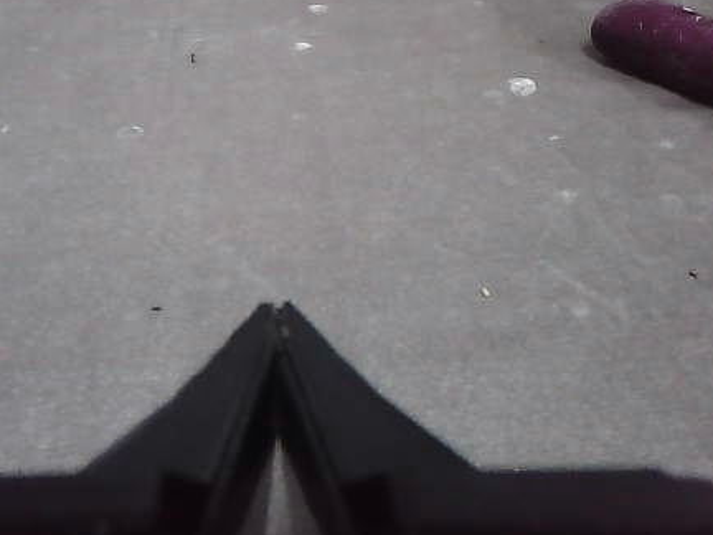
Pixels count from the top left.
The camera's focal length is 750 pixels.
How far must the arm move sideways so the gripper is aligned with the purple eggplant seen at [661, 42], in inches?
Right by 8.5 in
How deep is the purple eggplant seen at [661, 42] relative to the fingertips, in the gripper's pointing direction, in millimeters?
About 319 mm
